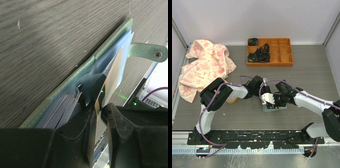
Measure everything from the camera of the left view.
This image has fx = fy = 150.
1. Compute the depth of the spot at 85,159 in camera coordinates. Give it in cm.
7.7 centimetres.
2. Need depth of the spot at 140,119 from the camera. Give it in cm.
14.6 centimetres.
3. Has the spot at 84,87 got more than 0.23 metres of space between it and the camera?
No.
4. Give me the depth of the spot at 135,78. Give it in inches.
12.7 inches.
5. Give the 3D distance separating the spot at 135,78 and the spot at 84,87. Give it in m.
0.235 metres.
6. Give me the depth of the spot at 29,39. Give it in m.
0.067 metres.
